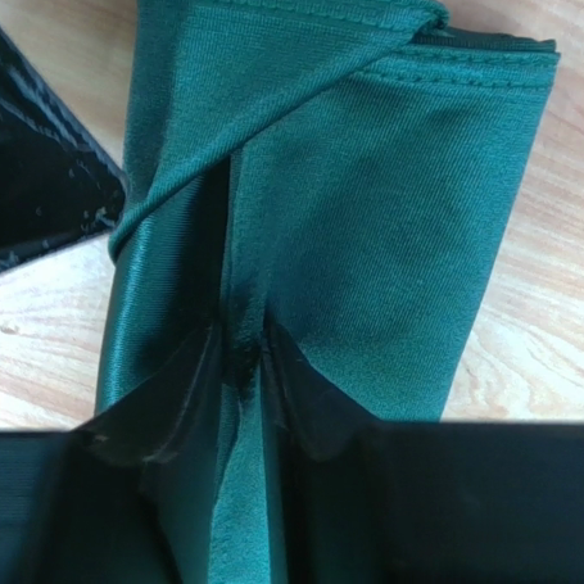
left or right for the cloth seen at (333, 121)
Right, no doubt.

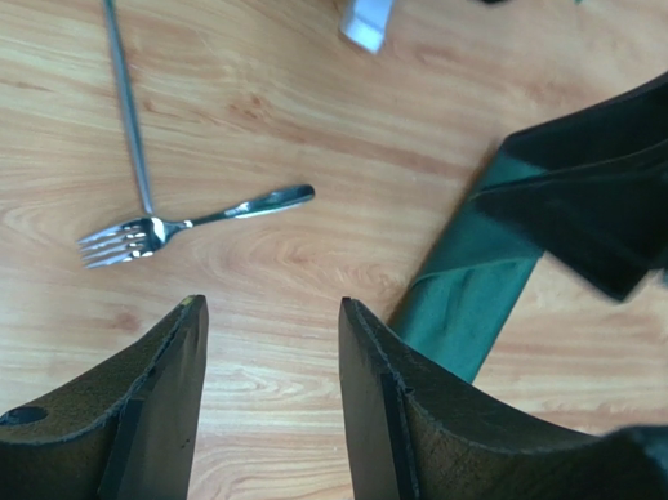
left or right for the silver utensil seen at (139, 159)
Left, no doubt.

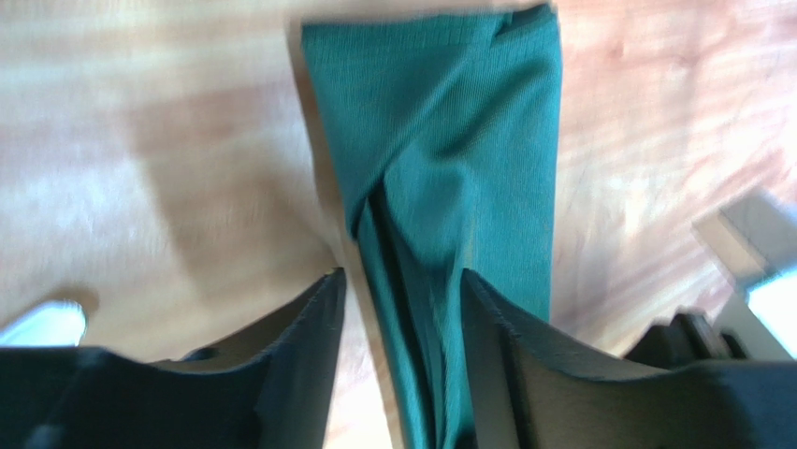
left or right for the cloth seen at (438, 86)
Right, no doubt.

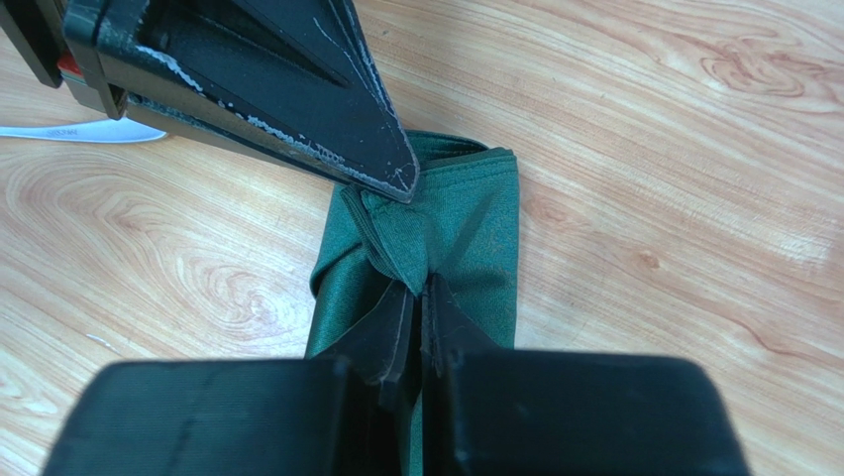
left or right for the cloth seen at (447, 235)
Right, no doubt.

